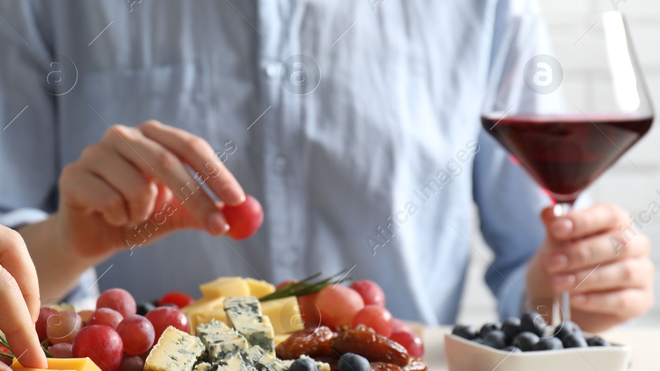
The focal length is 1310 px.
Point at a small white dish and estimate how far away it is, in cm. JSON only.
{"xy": [528, 362], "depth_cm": 73.8}
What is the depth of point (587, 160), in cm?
83.0
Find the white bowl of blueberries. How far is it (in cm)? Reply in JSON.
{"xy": [530, 349], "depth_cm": 75.1}
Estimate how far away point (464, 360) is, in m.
0.763
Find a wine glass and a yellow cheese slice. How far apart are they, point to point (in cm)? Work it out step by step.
Wine glass: pixel (572, 120), depth ≈ 82.1 cm
Yellow cheese slice: pixel (74, 365), depth ≈ 66.1 cm
Difference across the image ≈ 32.7 cm
Depth difference = 82.1 − 66.1 = 16.0 cm
Distance = √(difference across the image² + depth difference²) = √(32.7² + 16.0²) = 36.4 cm
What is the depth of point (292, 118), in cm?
111.8
